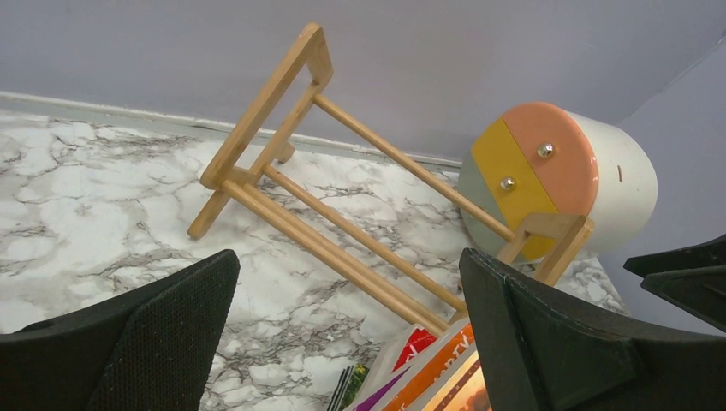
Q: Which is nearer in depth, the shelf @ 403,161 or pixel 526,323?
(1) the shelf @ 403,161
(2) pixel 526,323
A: (2)
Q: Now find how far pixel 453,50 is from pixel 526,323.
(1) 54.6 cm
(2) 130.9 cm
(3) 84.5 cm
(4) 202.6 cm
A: (1)
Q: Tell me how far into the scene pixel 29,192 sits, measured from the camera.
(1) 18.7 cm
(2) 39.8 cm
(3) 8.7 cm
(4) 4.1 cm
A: (2)
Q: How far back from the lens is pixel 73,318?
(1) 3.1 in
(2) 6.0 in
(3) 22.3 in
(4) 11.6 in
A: (1)
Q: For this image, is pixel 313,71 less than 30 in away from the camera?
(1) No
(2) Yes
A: (2)
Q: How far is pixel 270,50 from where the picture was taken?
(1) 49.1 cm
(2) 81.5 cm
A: (1)
